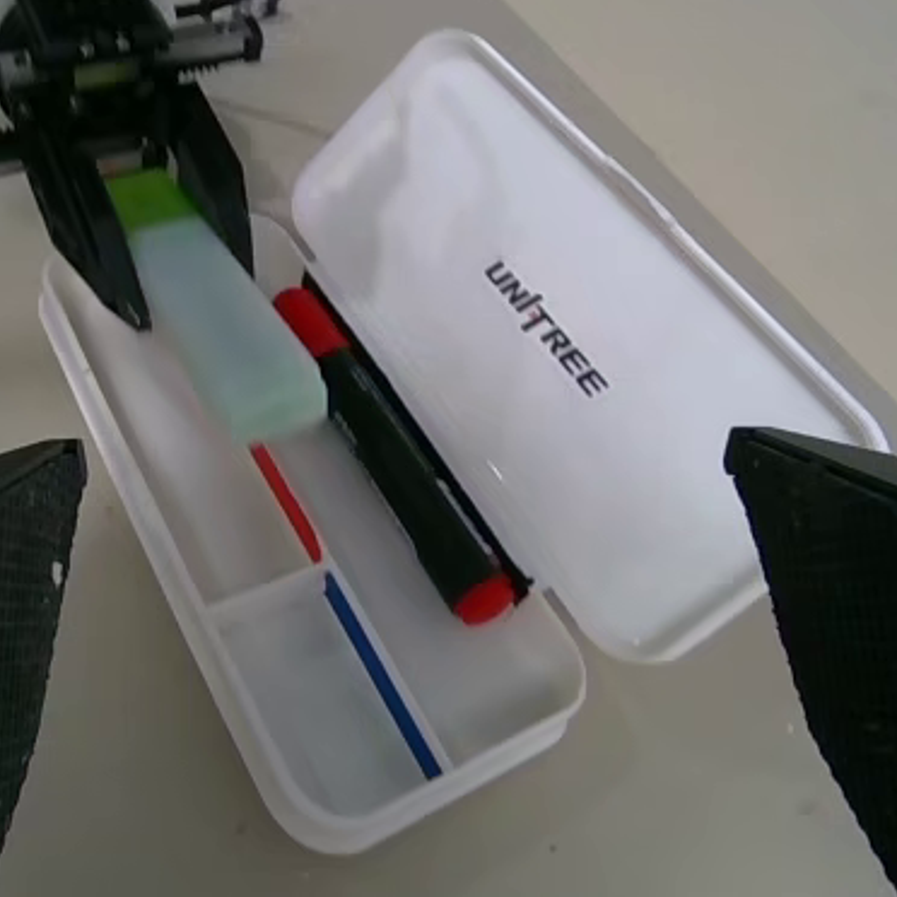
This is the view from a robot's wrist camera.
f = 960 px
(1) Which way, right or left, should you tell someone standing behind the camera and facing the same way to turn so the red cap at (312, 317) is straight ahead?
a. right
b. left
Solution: b.
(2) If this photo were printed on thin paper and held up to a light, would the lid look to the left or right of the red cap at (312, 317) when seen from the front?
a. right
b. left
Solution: a.
